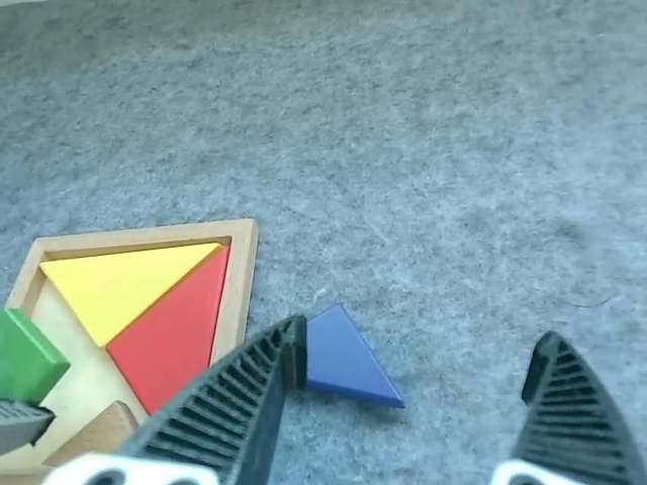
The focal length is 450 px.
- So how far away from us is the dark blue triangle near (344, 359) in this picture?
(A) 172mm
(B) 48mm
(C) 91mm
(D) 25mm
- A
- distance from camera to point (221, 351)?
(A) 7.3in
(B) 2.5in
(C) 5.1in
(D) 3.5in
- A
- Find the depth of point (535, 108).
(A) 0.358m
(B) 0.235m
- B
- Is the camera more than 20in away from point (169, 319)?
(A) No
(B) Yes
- A
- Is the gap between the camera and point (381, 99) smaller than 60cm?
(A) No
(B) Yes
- B
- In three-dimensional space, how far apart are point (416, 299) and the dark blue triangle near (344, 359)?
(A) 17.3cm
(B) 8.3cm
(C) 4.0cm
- C
